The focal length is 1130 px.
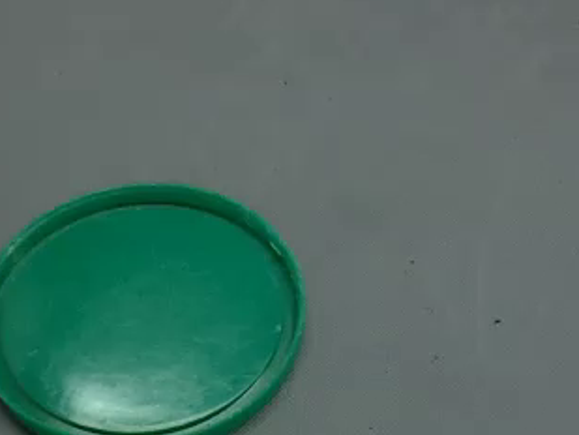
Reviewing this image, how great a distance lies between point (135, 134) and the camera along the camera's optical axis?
0.353m

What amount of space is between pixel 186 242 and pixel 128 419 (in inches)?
2.28

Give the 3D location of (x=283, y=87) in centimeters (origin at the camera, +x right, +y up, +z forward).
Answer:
(-0.2, 4.1, 36.5)

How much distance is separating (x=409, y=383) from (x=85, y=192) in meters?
0.115

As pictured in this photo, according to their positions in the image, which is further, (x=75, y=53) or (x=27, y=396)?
(x=75, y=53)

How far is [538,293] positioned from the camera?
0.999 ft

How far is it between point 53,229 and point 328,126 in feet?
0.296

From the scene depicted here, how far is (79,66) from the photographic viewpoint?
0.375 metres

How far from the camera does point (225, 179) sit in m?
0.339

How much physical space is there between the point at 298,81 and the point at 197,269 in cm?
8.4

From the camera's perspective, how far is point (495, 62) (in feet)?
1.207

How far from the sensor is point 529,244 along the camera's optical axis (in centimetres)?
31.6

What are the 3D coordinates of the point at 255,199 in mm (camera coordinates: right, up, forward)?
(-10, 5, 332)

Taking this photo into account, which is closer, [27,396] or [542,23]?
[27,396]

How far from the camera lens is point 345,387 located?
28.7 cm

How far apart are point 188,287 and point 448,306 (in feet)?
0.230

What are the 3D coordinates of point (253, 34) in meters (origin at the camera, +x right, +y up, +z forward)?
(-0.012, 0.060, 0.382)

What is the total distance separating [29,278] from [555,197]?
15.0cm

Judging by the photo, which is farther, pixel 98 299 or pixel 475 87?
pixel 475 87

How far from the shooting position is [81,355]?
292 mm

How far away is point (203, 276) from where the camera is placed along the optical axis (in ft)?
1.011
